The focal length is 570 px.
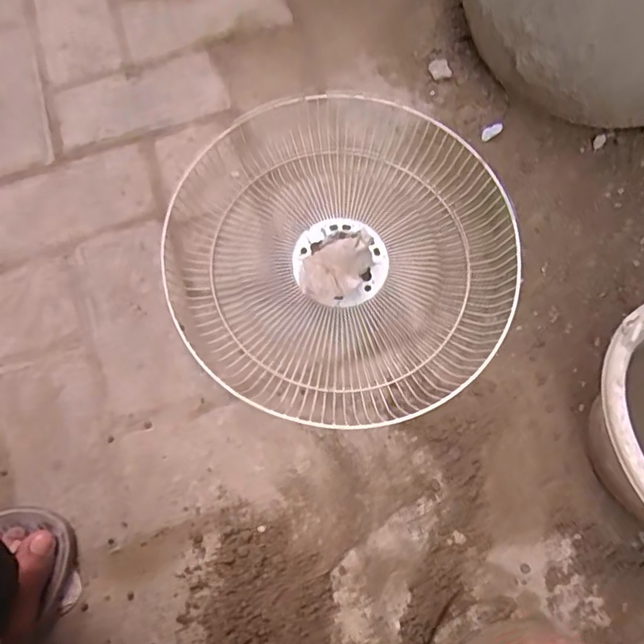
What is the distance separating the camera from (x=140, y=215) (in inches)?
24.39

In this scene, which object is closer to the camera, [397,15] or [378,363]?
[378,363]

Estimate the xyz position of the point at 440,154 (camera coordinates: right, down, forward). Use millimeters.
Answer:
(128, -181, 611)

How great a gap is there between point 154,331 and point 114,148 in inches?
9.16

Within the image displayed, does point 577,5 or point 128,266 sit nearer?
point 577,5

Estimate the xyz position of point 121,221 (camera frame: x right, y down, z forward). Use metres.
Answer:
(-0.220, -0.110, 0.621)

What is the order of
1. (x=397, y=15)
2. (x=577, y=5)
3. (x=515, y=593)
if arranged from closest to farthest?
(x=577, y=5), (x=515, y=593), (x=397, y=15)

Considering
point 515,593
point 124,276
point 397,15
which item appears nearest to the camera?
point 515,593

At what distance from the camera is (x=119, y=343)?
0.580m

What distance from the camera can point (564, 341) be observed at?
59.0cm

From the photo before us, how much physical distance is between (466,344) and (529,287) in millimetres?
96

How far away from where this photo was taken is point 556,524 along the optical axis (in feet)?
1.769

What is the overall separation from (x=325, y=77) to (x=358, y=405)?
0.383m

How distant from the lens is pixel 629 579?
0.530 m

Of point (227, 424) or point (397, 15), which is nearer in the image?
point (227, 424)

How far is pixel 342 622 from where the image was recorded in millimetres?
520

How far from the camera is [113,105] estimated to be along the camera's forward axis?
68.1 centimetres

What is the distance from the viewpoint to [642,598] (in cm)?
52.6

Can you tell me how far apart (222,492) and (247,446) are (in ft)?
0.160

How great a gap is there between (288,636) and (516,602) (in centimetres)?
21.2

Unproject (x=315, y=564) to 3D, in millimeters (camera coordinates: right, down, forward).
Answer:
(-6, 225, 525)

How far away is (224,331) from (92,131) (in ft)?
1.043

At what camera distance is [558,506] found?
1.775 ft
